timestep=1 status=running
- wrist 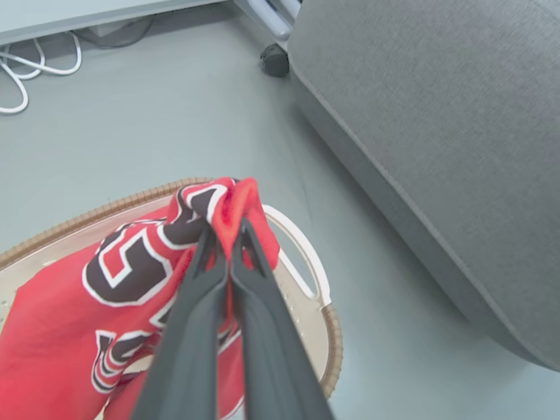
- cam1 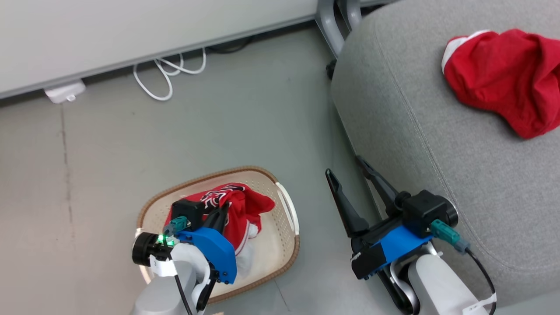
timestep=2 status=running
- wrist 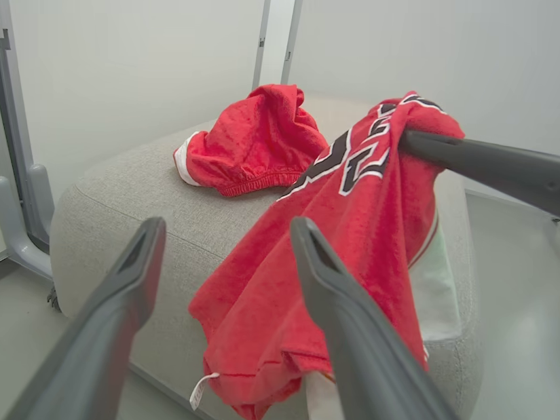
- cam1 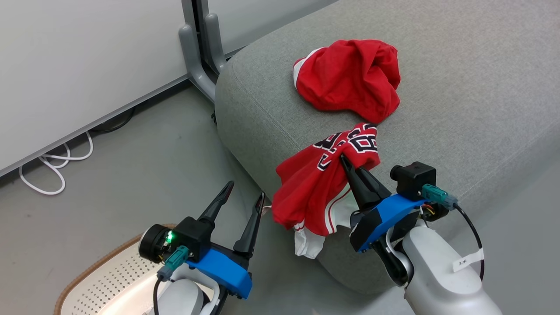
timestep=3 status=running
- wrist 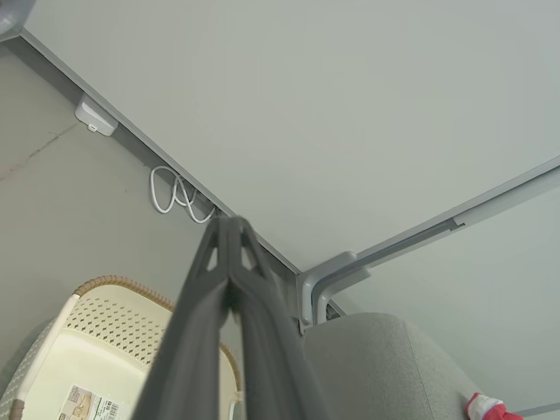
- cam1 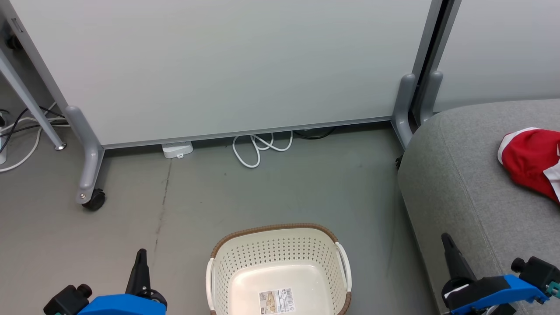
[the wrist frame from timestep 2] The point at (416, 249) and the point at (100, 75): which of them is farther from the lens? the point at (100, 75)
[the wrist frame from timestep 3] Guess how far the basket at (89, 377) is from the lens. approximately 454 millimeters
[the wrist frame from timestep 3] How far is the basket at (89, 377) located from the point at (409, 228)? approximately 781 millimeters
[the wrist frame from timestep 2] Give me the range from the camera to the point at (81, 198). approximately 415 millimeters
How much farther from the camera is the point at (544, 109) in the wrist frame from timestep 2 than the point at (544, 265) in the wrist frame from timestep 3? 200 millimeters
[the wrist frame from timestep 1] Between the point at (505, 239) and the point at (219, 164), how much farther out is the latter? approximately 187 millimeters
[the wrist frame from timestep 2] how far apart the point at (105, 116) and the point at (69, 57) approximately 169 millimeters
